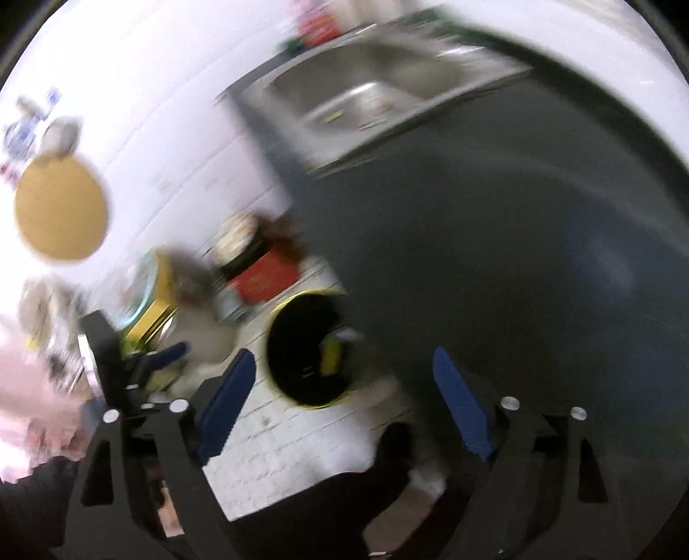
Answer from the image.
- Is the camera closer to point [238, 215] than to point [398, 364]? Yes or no?
- No.
- whether point [228, 458] is farther from the viewer than point [516, 258]
Yes or no?
- Yes.
- How far is point [352, 73] from where the picture was taken? Reply in plain English.
- That's 53.8 centimetres.
